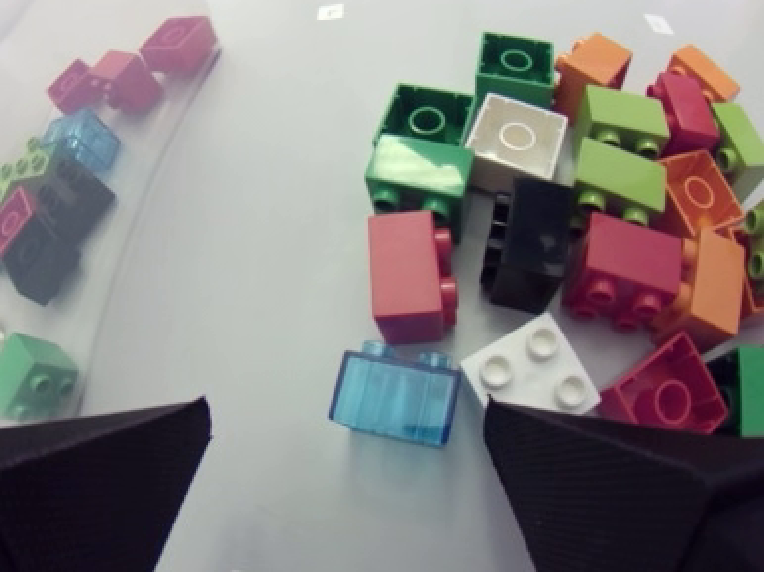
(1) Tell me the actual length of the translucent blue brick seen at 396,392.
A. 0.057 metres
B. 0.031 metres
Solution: B.
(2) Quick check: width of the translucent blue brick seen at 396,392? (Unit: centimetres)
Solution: 2.1 centimetres
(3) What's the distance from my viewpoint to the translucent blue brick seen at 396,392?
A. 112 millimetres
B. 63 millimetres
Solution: A.
